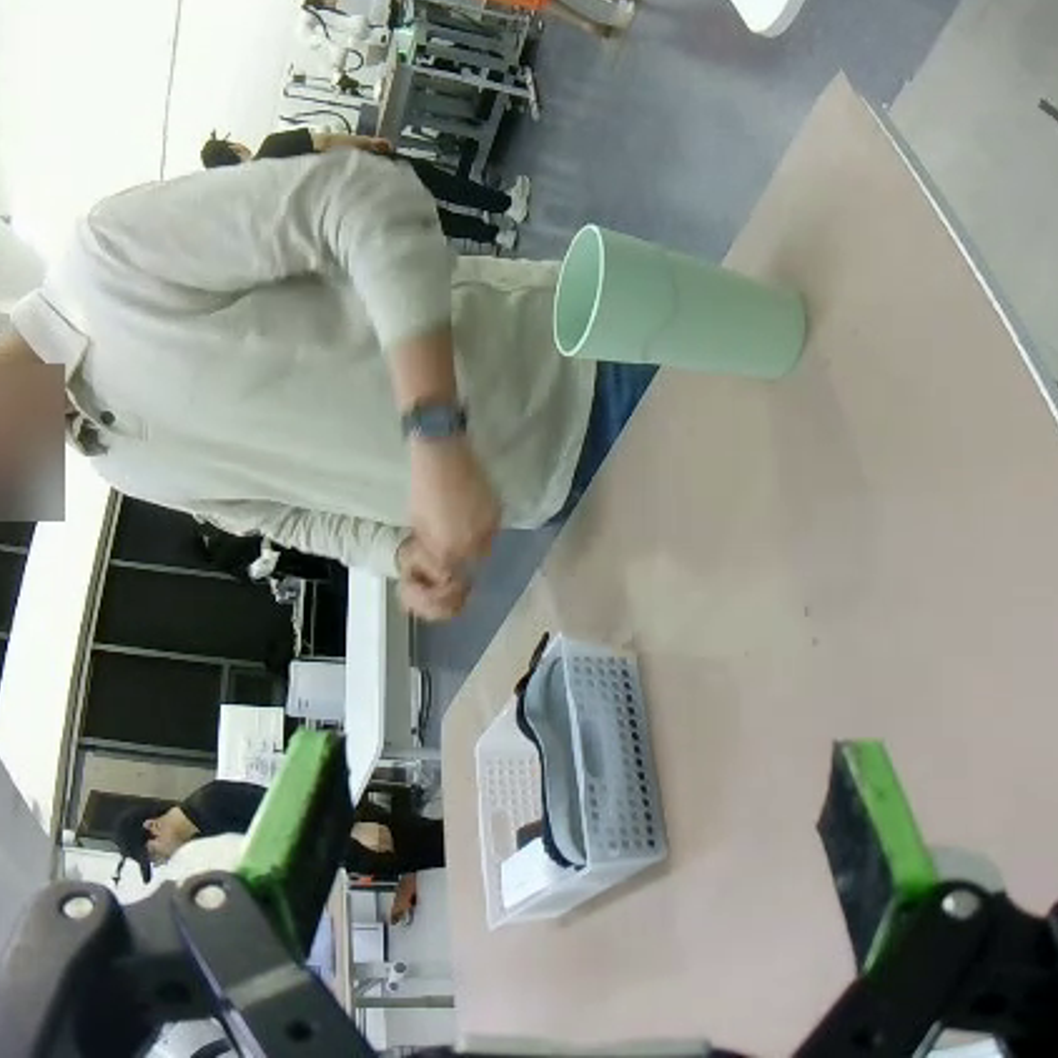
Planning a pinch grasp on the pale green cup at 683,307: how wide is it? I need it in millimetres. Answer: Somewhere near 72 millimetres.
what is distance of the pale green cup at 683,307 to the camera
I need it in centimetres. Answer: 56.0 centimetres.
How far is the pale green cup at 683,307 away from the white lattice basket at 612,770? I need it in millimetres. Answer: I'd say 377 millimetres.
